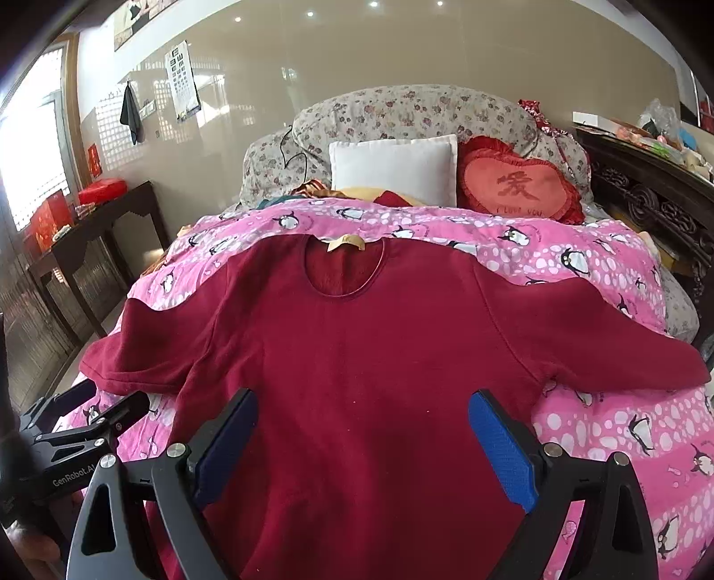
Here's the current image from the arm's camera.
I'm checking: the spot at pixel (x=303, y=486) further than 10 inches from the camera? No.
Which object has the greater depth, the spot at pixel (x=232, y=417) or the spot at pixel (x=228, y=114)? The spot at pixel (x=228, y=114).
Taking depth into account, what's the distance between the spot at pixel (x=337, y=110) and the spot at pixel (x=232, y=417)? 39.9 inches.
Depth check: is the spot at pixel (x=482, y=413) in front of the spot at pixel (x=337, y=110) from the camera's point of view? Yes.
